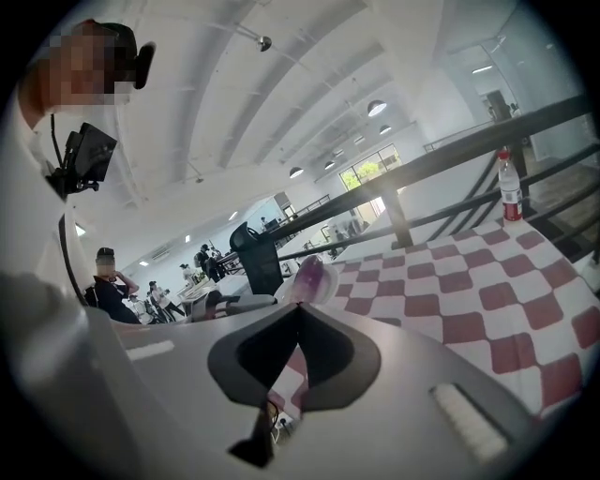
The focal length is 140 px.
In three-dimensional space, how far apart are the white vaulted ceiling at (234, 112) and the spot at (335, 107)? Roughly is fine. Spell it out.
three hundred thirty-four centimetres

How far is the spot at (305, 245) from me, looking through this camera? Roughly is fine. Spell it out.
five hundred thirty-three centimetres

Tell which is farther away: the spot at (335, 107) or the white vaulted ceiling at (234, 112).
the spot at (335, 107)

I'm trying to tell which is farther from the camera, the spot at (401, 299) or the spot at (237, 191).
the spot at (237, 191)

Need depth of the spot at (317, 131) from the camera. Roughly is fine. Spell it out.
four hundred sixty-nine centimetres

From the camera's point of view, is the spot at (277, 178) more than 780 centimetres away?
no

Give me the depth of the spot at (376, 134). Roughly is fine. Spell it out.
four hundred eighty-four centimetres

